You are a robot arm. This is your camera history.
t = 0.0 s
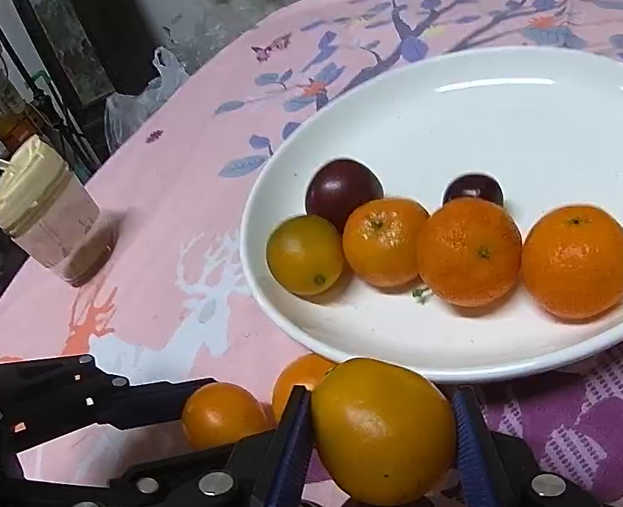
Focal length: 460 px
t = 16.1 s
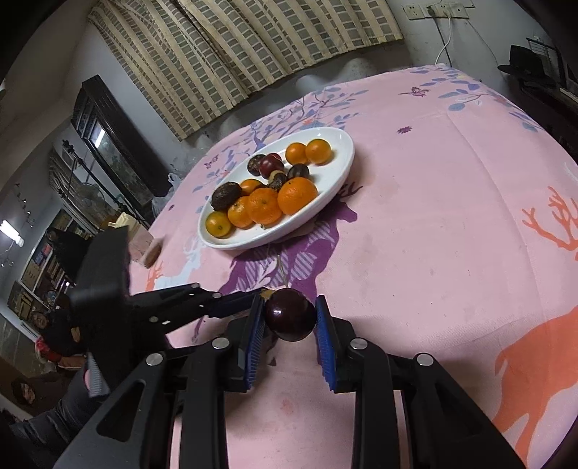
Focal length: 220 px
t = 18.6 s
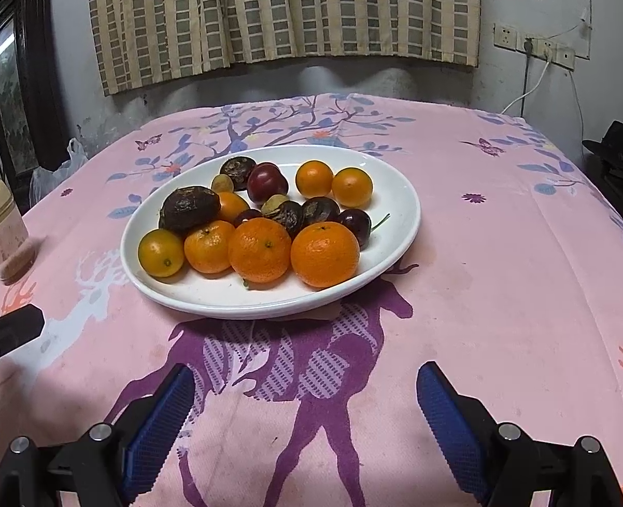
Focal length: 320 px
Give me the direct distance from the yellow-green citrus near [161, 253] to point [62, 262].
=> 0.182 m
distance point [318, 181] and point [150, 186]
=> 0.250 m
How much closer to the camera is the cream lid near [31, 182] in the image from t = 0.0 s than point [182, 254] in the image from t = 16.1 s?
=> 0.053 m
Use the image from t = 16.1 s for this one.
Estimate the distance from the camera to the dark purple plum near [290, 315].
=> 0.109 m
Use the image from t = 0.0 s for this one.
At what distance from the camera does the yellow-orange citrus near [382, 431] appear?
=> 0.100 m
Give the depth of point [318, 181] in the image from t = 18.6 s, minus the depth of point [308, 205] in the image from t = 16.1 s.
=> 0.083 m
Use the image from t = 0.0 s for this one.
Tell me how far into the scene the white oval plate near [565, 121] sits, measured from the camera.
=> 0.236 m
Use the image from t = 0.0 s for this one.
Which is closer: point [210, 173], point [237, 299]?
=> point [237, 299]
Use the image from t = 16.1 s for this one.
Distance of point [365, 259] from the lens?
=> 0.182 m
